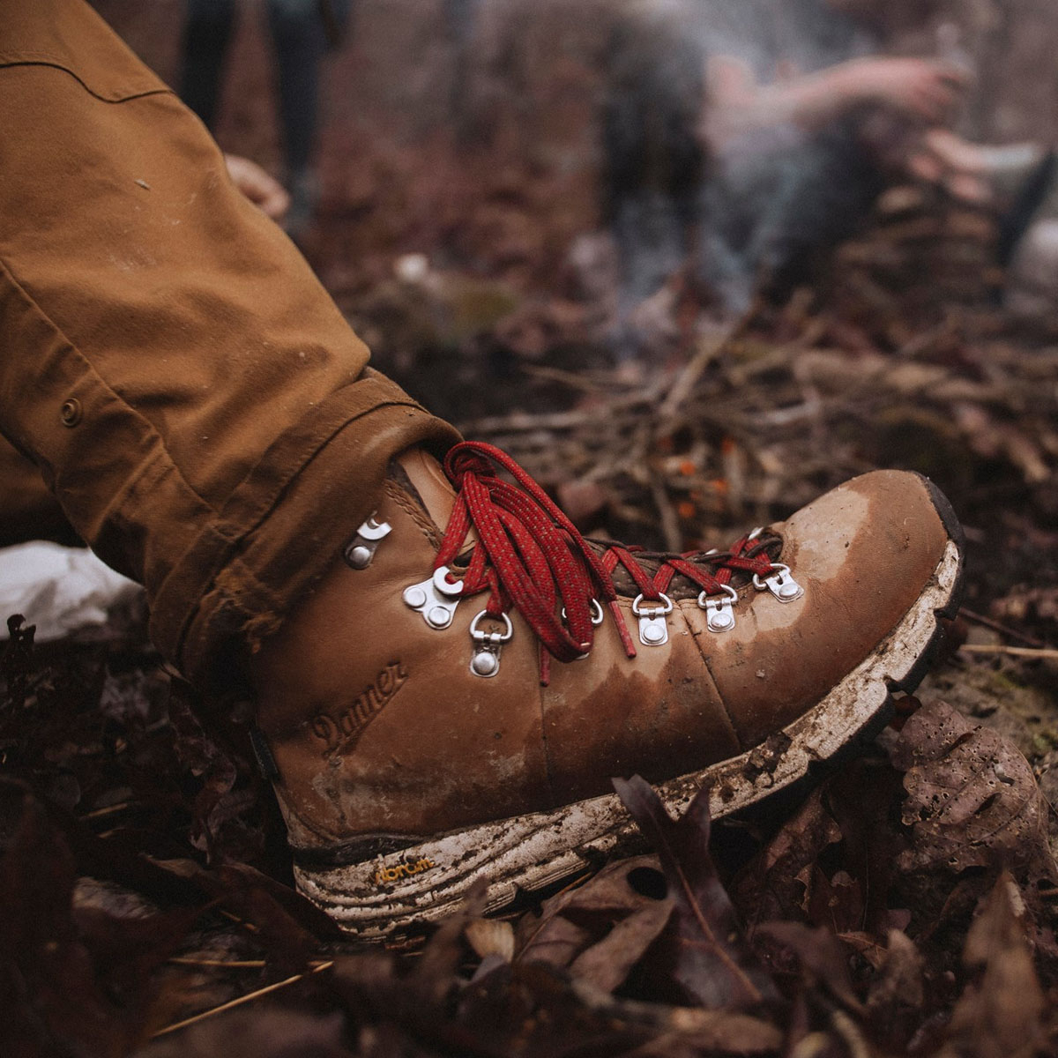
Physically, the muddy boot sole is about 0.284 meters in length.
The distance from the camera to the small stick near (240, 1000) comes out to 0.329 meters.
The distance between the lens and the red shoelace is 0.387 meters.
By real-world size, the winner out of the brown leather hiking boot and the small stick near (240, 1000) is the brown leather hiking boot.
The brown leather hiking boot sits 0.382 meters from the camera.
